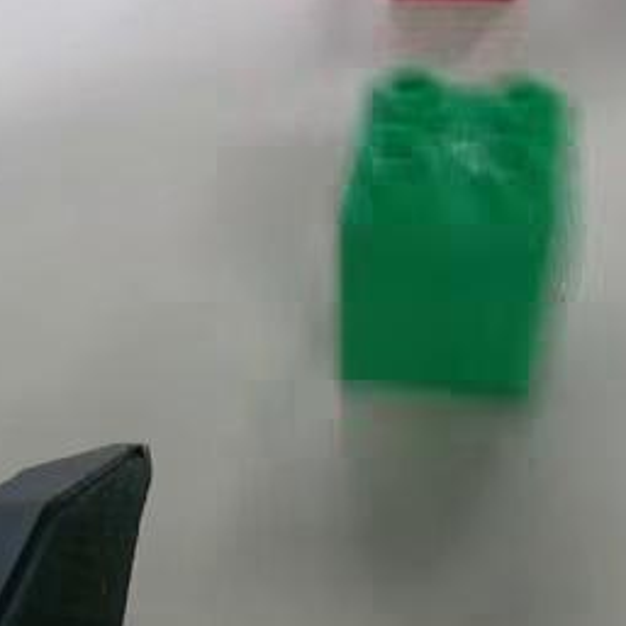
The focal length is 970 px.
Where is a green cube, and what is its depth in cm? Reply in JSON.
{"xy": [461, 176], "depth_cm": 14.6}
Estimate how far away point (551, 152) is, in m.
0.149
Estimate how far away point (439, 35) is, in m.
0.245
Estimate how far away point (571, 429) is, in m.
0.158
